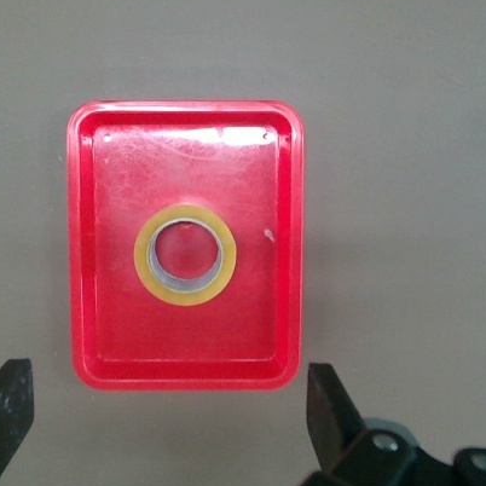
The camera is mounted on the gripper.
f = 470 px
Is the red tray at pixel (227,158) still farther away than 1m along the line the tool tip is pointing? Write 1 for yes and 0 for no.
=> 0
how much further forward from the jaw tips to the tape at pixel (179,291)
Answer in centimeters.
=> approximately 34.3cm
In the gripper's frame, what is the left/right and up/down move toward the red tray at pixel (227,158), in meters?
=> right: 0.041m and up: 0.067m
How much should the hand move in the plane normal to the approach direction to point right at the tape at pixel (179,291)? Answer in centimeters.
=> left: 1.4cm and down: 7.7cm
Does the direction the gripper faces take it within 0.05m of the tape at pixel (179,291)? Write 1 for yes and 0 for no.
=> 0
